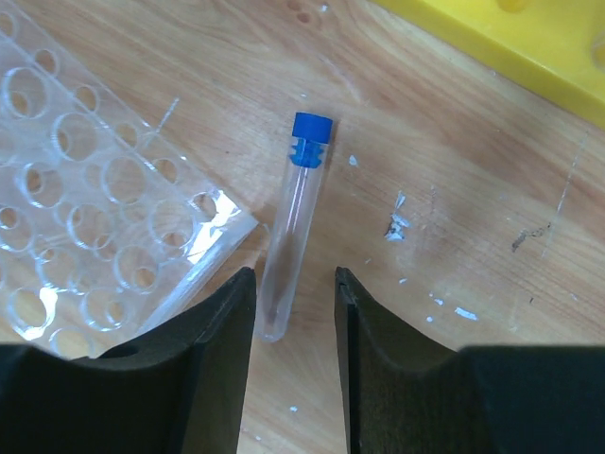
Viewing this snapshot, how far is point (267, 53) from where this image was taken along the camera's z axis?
13.9 centimetres

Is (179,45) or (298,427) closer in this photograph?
(179,45)

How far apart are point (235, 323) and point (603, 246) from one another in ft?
0.418

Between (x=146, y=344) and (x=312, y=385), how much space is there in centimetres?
9.9

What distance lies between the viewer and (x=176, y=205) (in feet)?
0.504

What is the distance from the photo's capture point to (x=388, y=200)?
0.144 meters

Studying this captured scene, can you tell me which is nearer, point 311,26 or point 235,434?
point 235,434

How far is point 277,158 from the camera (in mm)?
146

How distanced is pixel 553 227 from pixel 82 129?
0.174 metres

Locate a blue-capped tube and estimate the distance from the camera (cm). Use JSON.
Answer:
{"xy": [292, 222], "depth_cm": 15.0}

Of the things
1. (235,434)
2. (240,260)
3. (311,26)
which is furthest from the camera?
(240,260)

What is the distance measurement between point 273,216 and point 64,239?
8.5 cm

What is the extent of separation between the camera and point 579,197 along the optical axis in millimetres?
136

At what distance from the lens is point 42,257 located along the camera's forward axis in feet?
0.544

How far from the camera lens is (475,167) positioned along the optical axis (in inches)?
5.44

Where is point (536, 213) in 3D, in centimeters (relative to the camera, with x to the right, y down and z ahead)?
(8.1, -0.5, 13.9)

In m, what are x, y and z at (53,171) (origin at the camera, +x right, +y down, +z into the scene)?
(-0.096, -0.021, 0.157)

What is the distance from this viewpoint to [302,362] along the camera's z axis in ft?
0.529
